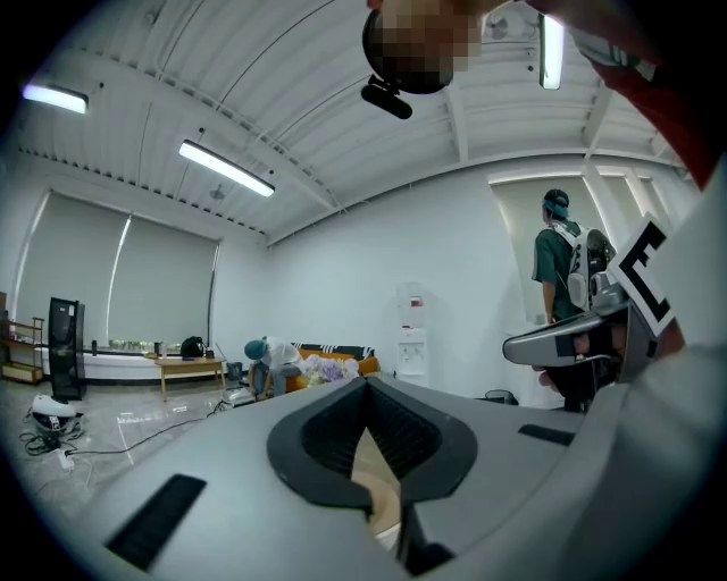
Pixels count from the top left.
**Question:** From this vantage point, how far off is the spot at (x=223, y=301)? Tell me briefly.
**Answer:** Its depth is about 249 cm.

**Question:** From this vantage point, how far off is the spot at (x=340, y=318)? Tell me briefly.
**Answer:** Its depth is about 230 cm.

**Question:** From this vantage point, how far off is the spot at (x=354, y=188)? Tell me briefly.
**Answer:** Its depth is about 225 cm.

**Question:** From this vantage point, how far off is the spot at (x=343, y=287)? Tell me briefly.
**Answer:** Its depth is about 233 cm.

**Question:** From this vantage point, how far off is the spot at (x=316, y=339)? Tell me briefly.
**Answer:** Its depth is about 246 cm.

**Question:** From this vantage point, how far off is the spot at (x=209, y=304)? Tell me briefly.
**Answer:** Its depth is about 236 cm.

